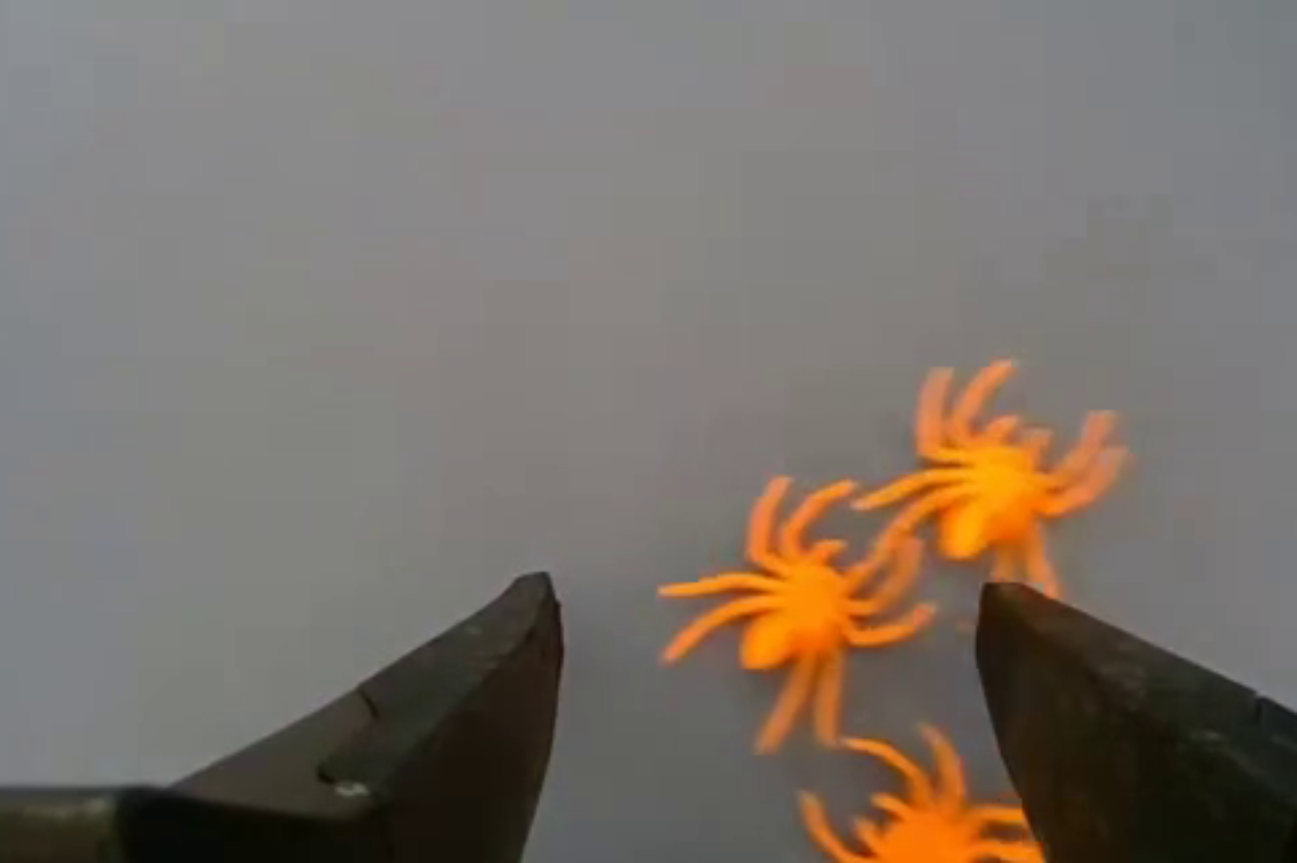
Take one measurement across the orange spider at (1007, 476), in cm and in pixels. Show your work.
Actual size: about 2.5 cm
Endpoints: (915, 431), (1075, 509)
Size in pixels = sqrt((1075 - 915)^2 + (509 - 431)^2) = 178 px
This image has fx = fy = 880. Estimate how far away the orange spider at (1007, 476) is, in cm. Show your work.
Depth = focal length * actual size / size in pixels = 880 * 2.5 / 178 = 12.4 cm
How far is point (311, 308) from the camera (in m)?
0.137
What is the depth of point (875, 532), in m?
0.126
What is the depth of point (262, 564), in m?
0.130
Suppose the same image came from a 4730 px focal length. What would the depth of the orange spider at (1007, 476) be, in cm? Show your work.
Depth = focal length * actual size / size in pixels = 4730 * 2.5 / 178 = 66.4 cm
